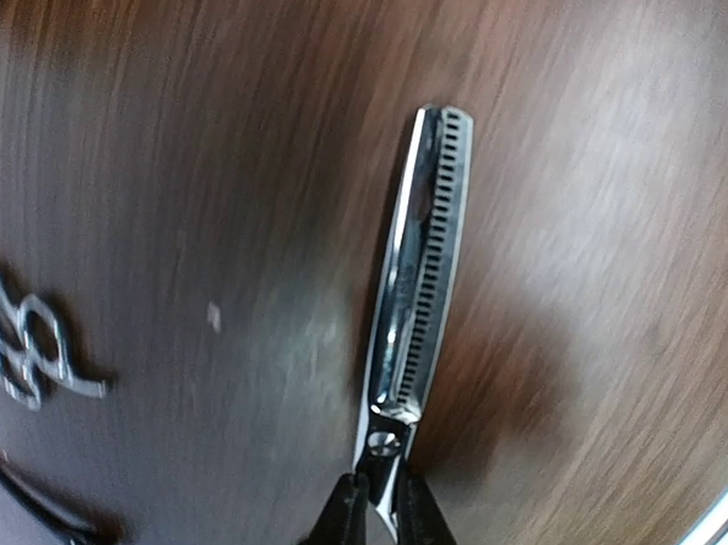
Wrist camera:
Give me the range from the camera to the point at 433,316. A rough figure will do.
0.08 m
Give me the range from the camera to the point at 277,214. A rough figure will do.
0.08 m
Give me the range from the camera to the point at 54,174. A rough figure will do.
0.09 m
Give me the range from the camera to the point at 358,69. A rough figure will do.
0.07 m
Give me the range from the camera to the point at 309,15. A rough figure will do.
0.07 m
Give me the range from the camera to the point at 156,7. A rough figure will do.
0.08 m
